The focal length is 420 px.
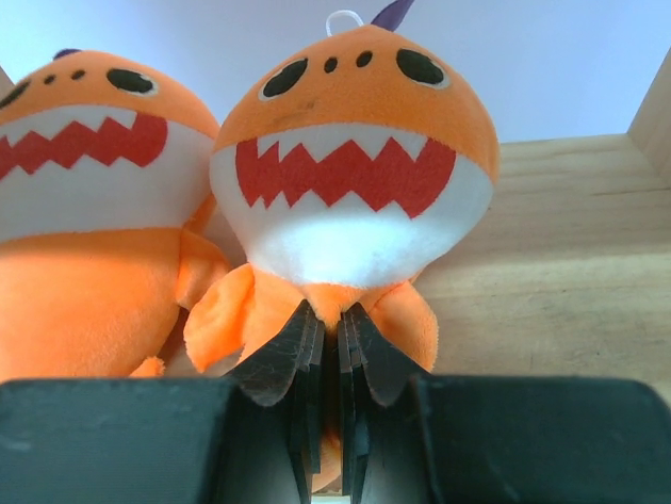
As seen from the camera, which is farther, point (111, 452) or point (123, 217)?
point (123, 217)

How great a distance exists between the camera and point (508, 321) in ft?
0.634

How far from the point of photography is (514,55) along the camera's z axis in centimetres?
31.9

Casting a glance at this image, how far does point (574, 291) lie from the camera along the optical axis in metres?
0.200

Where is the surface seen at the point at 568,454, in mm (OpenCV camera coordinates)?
(16, 14, 29)

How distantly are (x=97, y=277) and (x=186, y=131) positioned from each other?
0.077m

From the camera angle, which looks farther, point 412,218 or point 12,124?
point 12,124

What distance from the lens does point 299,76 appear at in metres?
0.139

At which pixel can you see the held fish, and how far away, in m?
(356,157), 0.121 m

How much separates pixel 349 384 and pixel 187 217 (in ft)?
0.449

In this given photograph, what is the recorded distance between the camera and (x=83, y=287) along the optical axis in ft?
0.504

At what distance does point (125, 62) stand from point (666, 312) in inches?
10.88

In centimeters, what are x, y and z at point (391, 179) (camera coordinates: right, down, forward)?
(1.6, -2.1, 12.1)

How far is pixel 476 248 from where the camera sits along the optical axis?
0.221m

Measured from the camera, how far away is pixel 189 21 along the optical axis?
1.009 ft

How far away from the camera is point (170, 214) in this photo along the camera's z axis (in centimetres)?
18.3

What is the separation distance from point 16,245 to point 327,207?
120 mm

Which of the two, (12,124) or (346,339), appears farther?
(12,124)
